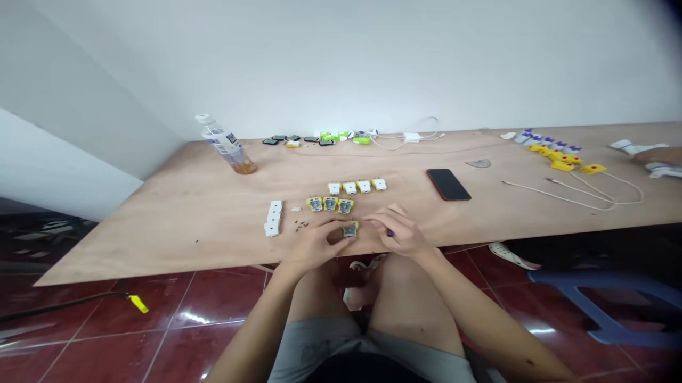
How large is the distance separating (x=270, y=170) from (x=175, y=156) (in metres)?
0.344

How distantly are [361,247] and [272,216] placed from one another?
0.224 m

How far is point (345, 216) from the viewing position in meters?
0.397

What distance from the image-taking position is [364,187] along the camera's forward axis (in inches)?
18.07

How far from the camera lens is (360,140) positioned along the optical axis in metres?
0.647

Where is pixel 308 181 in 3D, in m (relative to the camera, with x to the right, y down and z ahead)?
(-0.116, -0.031, 0.487)

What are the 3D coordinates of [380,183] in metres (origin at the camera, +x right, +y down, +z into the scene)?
(0.089, -0.020, 0.468)

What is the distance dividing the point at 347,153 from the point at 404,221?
1.327ft

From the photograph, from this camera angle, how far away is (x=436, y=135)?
0.695 metres

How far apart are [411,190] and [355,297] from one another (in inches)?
31.69

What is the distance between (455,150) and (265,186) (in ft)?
2.230

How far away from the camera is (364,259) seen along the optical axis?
1.016 m

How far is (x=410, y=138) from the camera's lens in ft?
2.179

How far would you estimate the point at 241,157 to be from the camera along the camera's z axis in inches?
17.94

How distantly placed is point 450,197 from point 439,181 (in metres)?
0.075

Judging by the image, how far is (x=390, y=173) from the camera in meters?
0.513

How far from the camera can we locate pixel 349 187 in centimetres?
45.3

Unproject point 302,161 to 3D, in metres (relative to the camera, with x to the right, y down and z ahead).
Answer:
(-0.153, -0.125, 0.559)
